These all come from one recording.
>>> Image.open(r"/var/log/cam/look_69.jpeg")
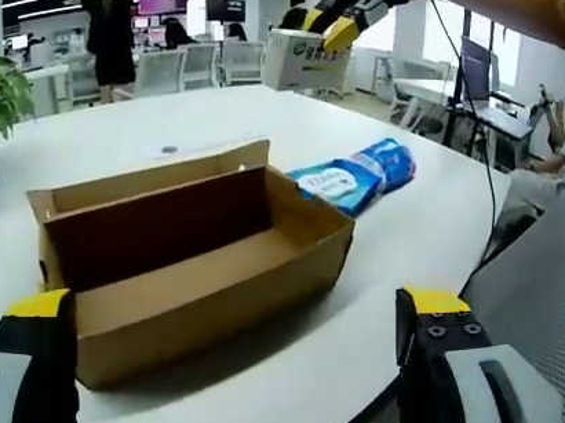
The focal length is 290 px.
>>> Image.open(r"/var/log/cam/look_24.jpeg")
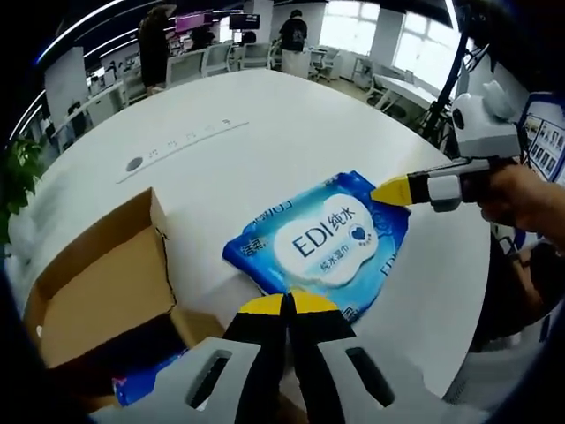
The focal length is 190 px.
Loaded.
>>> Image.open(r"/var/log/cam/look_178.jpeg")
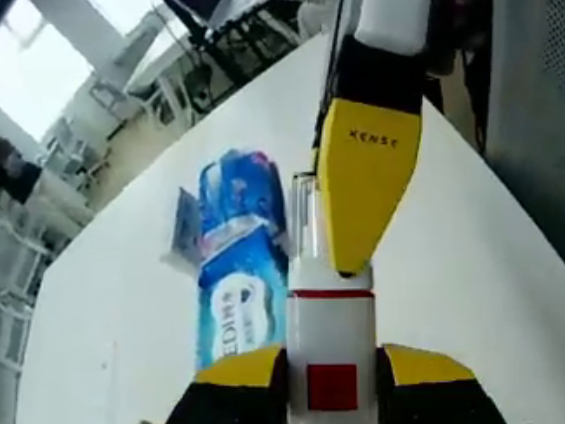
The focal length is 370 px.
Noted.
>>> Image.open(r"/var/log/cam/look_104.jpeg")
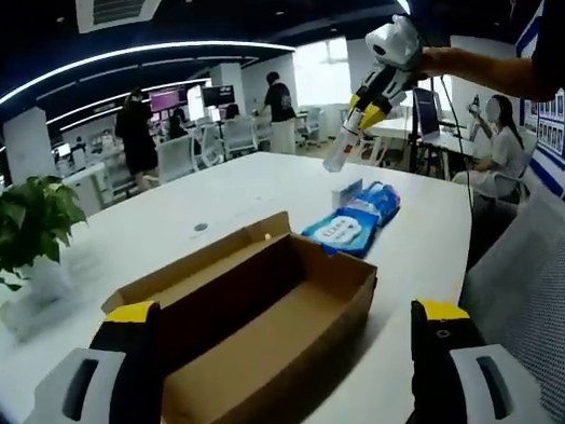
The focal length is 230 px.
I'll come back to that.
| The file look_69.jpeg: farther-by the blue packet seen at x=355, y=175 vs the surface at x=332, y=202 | 0.07 m. |
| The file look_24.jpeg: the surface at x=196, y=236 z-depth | 0.19 m. |
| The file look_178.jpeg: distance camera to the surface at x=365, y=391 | 0.10 m. |
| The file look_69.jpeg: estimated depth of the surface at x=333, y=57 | 0.30 m. |
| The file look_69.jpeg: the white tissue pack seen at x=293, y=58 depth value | 0.27 m. |
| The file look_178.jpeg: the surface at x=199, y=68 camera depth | 2.38 m. |
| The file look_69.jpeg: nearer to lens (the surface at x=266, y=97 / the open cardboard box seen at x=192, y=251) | The open cardboard box seen at x=192, y=251. |
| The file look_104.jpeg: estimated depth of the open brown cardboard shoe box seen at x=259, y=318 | 0.31 m. |
